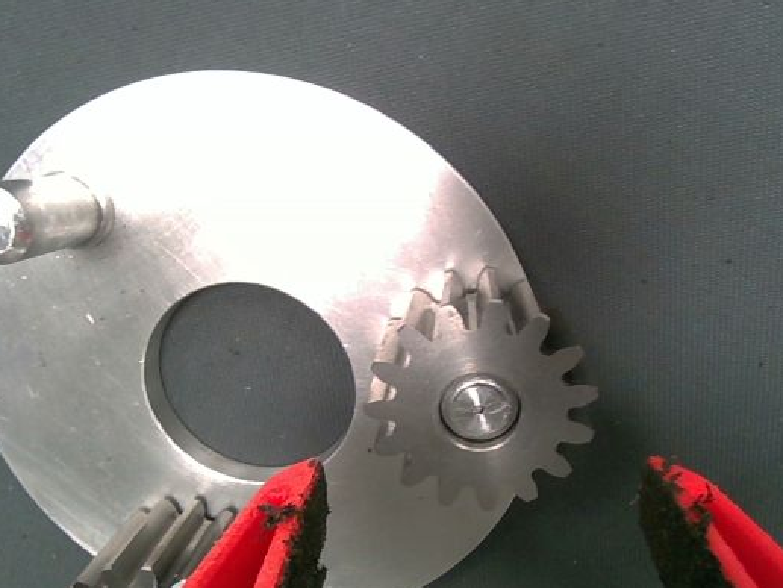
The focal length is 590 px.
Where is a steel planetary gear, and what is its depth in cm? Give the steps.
Location: (474, 402)
Edge pixels: (408, 313), (534, 472)
Span in the image = √((534 - 408)² + (472 - 313)²) = 203 px
True span ≈ 3.9 cm
Depth = focal length × true span / span in the image = 590 × 3.9 / 203 = 11.3 cm
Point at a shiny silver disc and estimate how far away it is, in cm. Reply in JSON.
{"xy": [241, 178], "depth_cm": 12.0}
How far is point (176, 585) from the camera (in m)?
0.126
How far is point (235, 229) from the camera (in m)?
0.124
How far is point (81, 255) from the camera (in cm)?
12.7
